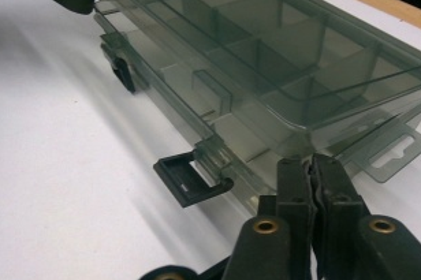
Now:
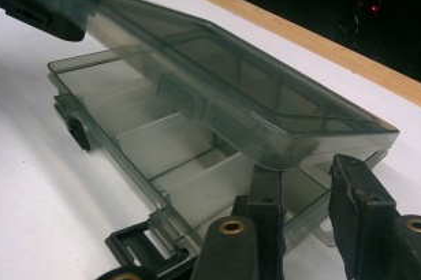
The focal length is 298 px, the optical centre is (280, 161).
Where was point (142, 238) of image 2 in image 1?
[188, 167]
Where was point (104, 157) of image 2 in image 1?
[148, 99]
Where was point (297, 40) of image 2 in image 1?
out of view
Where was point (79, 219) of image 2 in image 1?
[128, 154]
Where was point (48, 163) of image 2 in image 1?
[97, 103]
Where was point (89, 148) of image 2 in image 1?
[134, 89]
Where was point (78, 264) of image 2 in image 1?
[129, 193]
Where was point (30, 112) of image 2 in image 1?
[79, 57]
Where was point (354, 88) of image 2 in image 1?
[403, 35]
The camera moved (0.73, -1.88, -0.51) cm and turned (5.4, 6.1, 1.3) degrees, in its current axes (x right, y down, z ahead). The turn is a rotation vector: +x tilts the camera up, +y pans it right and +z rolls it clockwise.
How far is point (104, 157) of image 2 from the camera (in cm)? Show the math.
Match in image 1: (148, 99)
Lens distortion: small
Corrected for the turn = (148, 99) rotated by (-5.4, -6.1, -1.3) degrees = (109, 129)
Shift in y = 129 − 157 = -28 px
Pixels from centre = 129 − 161 = -32 px
Depth = (focal length × move down − pixels from centre × move ahead) ÷ shift = (298 × (-1.88) − (-32) × (-0.51)) ÷ (-28) = (-560.24 − 16.32) ÷ (-28) = -576.56 ÷ (-28) = 20.6 cm
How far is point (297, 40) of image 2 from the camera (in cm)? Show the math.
Match in image 1: out of view, so can't triangulate
Depth by eye ≈ 43.7 cm
